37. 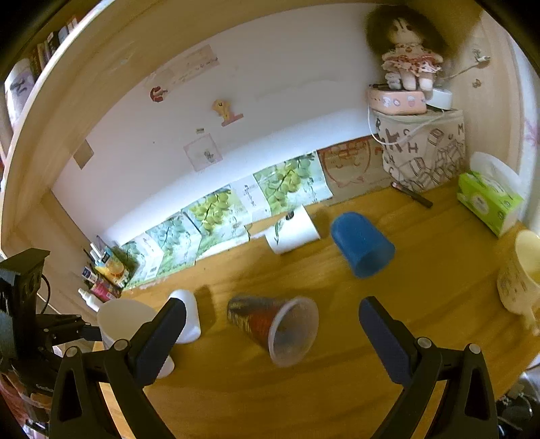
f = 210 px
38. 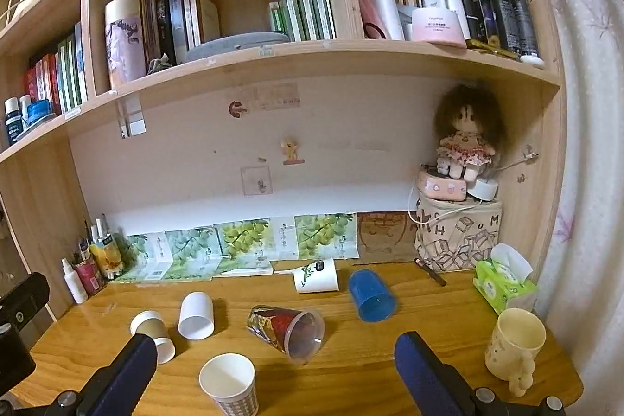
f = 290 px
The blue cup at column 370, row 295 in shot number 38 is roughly 6 cm across.
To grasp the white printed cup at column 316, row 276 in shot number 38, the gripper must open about 6 cm.
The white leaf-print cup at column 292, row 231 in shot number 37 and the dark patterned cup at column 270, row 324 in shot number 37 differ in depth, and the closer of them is the dark patterned cup.
